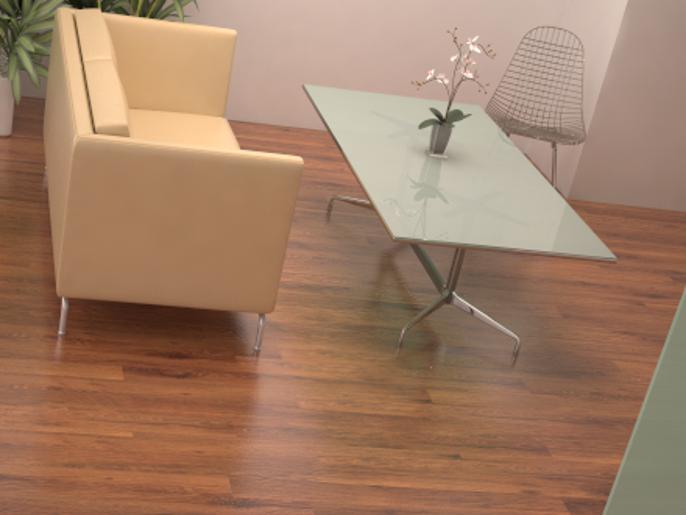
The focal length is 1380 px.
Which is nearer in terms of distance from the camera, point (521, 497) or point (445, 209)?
point (521, 497)

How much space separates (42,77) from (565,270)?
3.07 m

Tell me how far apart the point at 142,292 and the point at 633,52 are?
140 inches

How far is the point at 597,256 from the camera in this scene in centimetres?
559

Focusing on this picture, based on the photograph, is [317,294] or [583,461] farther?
[317,294]

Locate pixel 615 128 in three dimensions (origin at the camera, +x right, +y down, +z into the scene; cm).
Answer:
(148, -69, 785)

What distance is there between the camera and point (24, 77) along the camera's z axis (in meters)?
7.72

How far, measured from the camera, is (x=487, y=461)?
5051 millimetres

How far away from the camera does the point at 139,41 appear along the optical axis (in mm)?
6600

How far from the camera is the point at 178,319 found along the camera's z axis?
5.60 meters

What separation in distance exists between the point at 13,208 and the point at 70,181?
1384 mm

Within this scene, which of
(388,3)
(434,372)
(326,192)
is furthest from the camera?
(388,3)

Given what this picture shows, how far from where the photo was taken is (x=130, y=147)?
5.03 m

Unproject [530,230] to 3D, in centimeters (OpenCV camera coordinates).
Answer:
(76, -10, 572)

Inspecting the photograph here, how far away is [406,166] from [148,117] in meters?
1.27

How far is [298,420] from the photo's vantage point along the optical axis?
198 inches

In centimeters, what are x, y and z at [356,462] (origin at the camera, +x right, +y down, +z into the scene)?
(5, 72, 485)

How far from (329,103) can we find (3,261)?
1.85m

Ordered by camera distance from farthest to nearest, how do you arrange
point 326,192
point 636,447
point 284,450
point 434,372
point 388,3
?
1. point 388,3
2. point 326,192
3. point 434,372
4. point 284,450
5. point 636,447

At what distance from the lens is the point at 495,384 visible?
5.64m

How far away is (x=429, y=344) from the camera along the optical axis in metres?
5.87

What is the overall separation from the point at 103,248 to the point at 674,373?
2.47m
